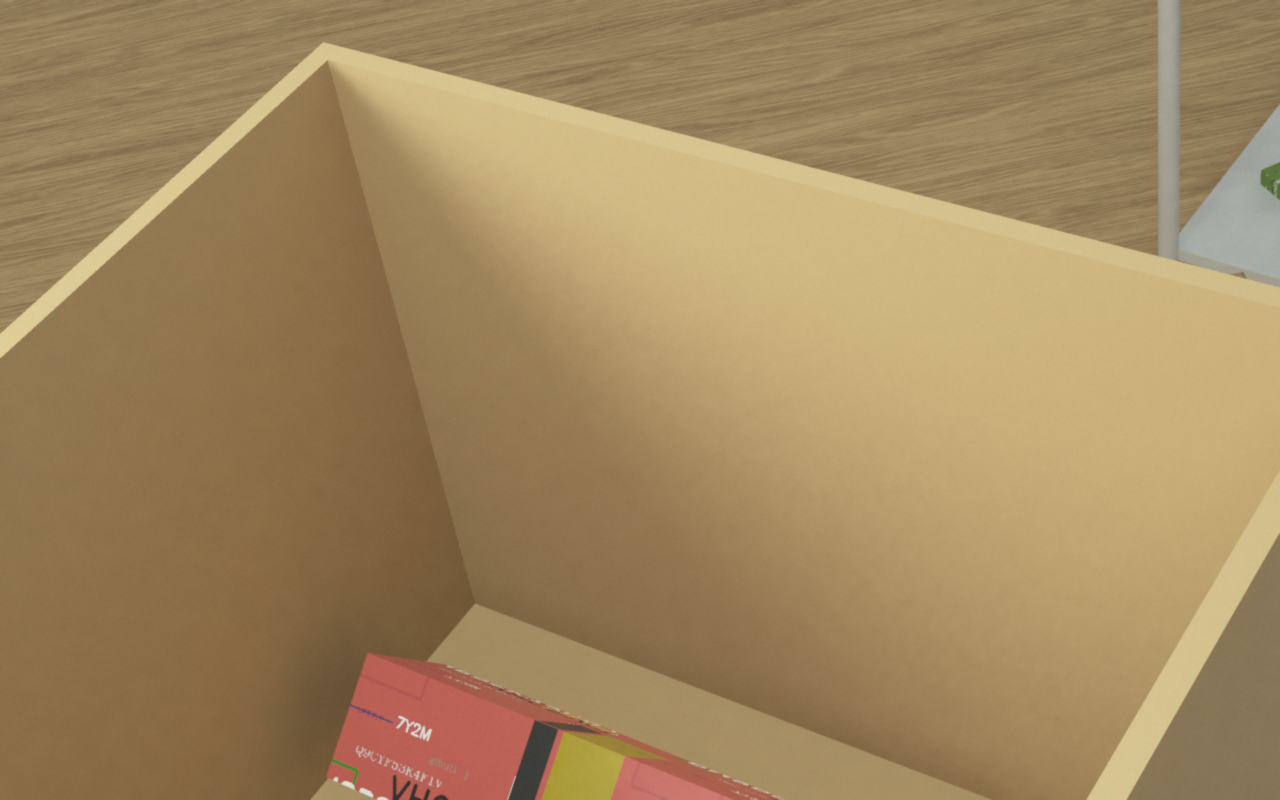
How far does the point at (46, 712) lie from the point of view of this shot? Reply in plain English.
Its depth is about 64.6 cm.
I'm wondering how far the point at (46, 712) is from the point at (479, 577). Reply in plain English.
Somewhere around 19.0 cm.
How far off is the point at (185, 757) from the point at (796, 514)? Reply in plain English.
That's roughly 18.7 cm.
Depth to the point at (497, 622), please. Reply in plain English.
Roughly 80.8 cm from the viewpoint.
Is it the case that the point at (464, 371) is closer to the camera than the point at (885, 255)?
no
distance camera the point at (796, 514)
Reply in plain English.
Estimated at 68.9 cm.
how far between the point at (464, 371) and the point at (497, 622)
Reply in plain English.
Close to 11.1 cm.
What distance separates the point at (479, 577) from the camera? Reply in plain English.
Around 80.4 cm.
